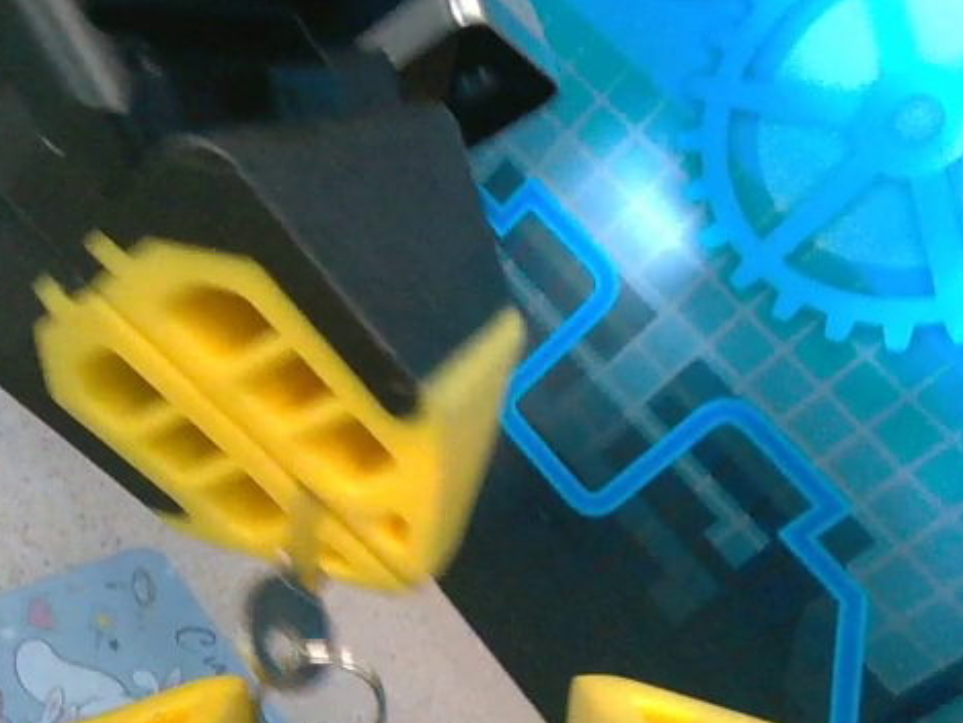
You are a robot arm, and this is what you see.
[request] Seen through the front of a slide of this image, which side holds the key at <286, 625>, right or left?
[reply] Left
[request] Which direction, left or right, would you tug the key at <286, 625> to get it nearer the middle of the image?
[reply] Right
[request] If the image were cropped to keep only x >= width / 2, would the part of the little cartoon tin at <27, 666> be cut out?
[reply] Yes
